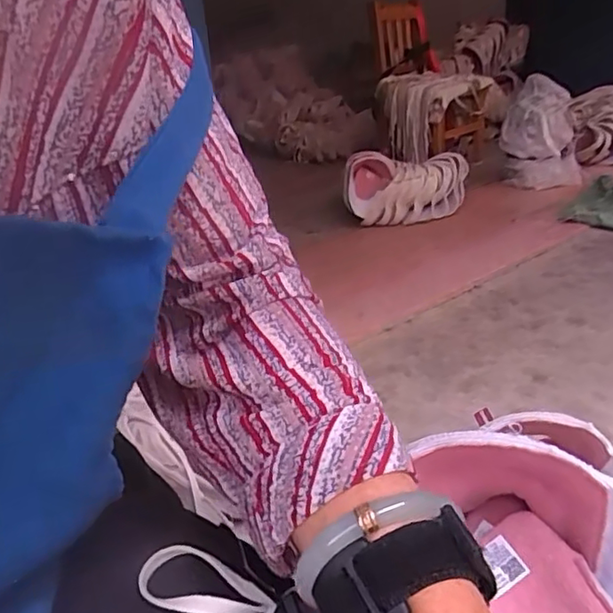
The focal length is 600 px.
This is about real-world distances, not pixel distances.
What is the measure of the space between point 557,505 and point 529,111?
1.931 m

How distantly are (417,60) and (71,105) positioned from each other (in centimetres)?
245.3

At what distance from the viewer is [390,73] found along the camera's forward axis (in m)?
2.296

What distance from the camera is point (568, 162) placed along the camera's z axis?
2062 millimetres

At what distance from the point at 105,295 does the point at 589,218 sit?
5.827 feet

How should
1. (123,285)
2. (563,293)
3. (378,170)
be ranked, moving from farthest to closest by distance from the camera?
(378,170)
(563,293)
(123,285)

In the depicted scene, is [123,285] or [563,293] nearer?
[123,285]

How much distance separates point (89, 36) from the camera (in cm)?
21.2

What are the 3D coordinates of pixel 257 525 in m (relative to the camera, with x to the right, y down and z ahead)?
(-0.021, 0.092, 0.253)

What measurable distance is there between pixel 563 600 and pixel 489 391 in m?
0.766

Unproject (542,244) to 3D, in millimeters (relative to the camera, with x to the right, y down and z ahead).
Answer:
(620, -162, 1580)

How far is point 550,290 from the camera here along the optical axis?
57.48 inches

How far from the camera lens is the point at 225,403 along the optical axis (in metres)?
0.271

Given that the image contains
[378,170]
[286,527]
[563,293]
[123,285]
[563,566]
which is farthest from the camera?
[378,170]

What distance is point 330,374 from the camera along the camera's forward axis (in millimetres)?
250

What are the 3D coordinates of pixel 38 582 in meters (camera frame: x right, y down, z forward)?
(-0.126, 0.130, 0.283)

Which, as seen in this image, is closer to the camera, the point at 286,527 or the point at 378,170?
the point at 286,527

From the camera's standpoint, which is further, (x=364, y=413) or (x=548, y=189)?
(x=548, y=189)

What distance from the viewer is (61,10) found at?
8.17 inches

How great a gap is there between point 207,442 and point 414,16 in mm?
2464

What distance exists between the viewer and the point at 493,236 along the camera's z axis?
1.744m

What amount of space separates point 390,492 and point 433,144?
7.002ft

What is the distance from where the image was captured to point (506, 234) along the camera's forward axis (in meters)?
1.735
